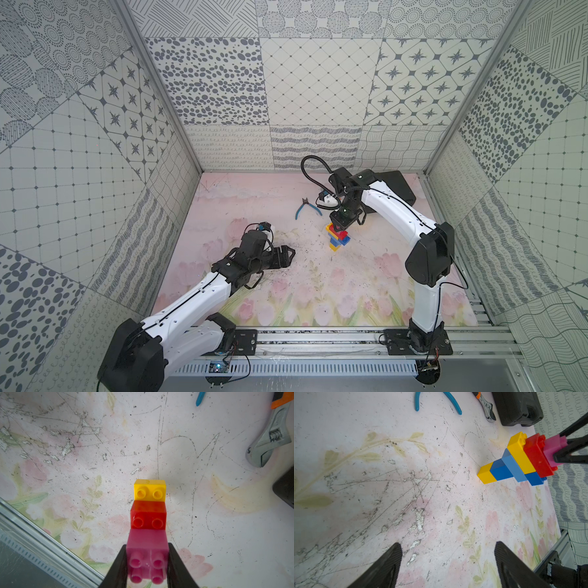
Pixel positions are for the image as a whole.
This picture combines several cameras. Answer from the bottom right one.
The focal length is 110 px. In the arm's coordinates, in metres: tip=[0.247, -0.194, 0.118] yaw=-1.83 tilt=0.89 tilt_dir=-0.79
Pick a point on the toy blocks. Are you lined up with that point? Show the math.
Toy blocks: at (515, 462)
Where the gripper would land if lowered straight down: (413, 534)
Error right in the picture ≈ 0.148 m
Error up in the picture ≈ 0.116 m
Picture right, in the arm's axes = (cos(yaw), sin(yaw)) = (cos(-1.83), sin(-1.83)) = (-0.256, -0.967)
Picture up, in the arm's axes = (-sin(yaw), cos(yaw)) = (0.967, -0.256)
Move = error right × picture right + error up × picture up = 0.148 × (-0.256, -0.967) + 0.116 × (0.967, -0.256) = (0.074, -0.173) m
New position = tip + move = (0.247, -0.194) + (0.074, -0.173) = (0.321, -0.367) m
Length of the move = √(0.074² + (-0.173)²) = 0.188 m
Lined up (within 0.02 m)? 0.188 ≥ 0.02, so no
